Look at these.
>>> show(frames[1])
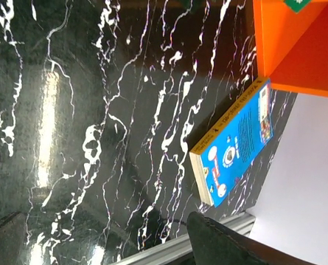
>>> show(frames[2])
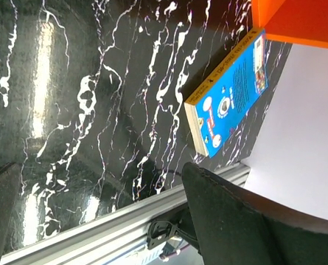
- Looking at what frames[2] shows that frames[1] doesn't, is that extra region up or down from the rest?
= down
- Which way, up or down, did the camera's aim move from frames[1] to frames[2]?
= down
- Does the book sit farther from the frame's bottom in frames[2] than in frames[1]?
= yes
